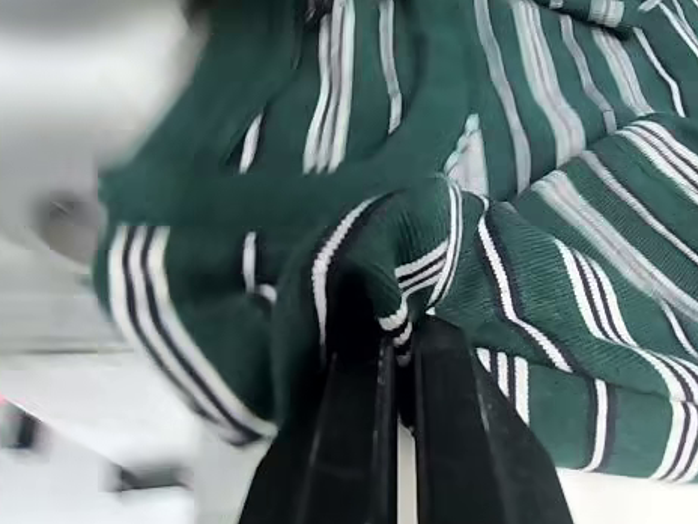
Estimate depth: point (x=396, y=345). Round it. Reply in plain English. Roughly 7 centimetres.
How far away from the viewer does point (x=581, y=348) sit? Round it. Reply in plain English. Roughly 11 centimetres from the viewpoint.
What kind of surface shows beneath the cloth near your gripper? A plain white surface
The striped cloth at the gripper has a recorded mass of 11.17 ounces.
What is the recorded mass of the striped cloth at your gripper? The striped cloth has a recorded mass of 11.17 ounces.
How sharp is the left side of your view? Blurry and out of focus
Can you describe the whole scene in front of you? Your black gripper is at a bunched, dark green knit cloth with white, grey and black stripes. The cloth spreads across much of the view in loose folds over a pale surface. On the left, the background is blurry, with indistinct grey and dark shapes.
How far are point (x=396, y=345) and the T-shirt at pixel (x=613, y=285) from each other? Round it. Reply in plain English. Around 10 centimetres.
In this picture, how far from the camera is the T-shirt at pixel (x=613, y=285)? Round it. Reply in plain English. The T-shirt at pixel (x=613, y=285) sits about 13 centimetres away.
